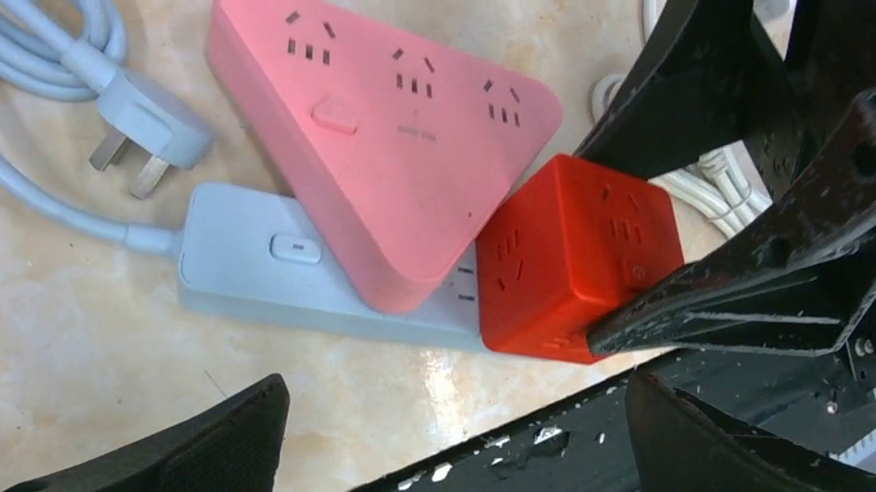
(1) To shift a digital zoom from framing the pink triangular power strip at (403, 128) to framing the red plastic cube socket at (578, 240), which horizontal direction must the view pan in the image, left or right?
Solution: right
(2) If I tell a helper to swap the pink triangular power strip at (403, 128) with the red plastic cube socket at (578, 240), in which direction would they carry the red plastic cube socket at (578, 240) across the image, right or left?
Solution: left
(3) Viewed upside down, would the pink triangular power strip at (403, 128) look higher in the photo than the red plastic cube socket at (578, 240)?
Solution: no
